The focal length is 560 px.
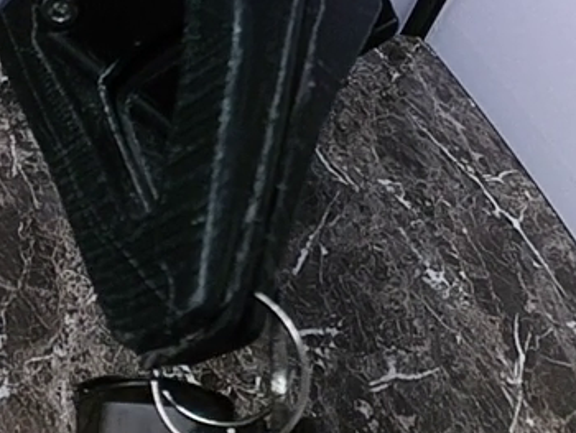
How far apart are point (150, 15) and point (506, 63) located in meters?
0.738

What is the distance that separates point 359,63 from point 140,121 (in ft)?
2.128

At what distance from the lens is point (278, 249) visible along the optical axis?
0.070 meters

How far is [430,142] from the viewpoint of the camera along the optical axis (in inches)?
25.46

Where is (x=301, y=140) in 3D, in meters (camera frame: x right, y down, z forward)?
(0.002, -0.010, 0.077)

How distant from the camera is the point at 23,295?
1.180ft

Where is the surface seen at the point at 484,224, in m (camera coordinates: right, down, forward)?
(0.212, 0.012, 0.584)

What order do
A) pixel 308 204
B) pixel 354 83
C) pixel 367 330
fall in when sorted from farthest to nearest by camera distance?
pixel 354 83 > pixel 308 204 > pixel 367 330

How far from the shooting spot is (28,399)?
31.8 cm

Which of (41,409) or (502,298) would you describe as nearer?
(41,409)

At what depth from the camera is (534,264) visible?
572 millimetres

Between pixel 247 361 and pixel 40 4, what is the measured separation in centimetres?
33.4

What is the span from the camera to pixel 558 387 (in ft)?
1.552

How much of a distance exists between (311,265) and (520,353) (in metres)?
0.215

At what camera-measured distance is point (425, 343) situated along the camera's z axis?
459mm

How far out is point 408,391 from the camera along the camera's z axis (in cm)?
42.3

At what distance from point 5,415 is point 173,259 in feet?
1.037

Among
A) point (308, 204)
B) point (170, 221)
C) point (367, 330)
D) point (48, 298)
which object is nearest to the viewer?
point (170, 221)

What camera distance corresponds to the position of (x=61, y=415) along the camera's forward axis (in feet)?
1.051

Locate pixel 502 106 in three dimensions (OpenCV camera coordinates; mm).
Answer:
(304, -151, 746)

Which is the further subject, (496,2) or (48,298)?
(496,2)

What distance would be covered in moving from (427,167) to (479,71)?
0.836 feet

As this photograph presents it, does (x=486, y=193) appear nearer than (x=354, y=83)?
Yes
